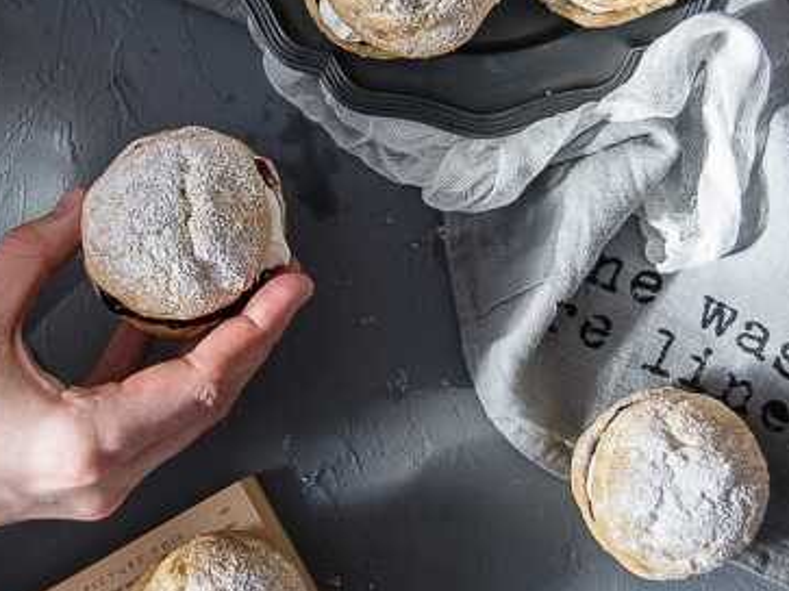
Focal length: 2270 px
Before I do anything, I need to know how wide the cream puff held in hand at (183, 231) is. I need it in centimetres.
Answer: For the cream puff held in hand at (183, 231), the width is 6.8 centimetres.
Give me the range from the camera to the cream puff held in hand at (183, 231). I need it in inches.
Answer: The camera is separated from the cream puff held in hand at (183, 231) by 28.4 inches.
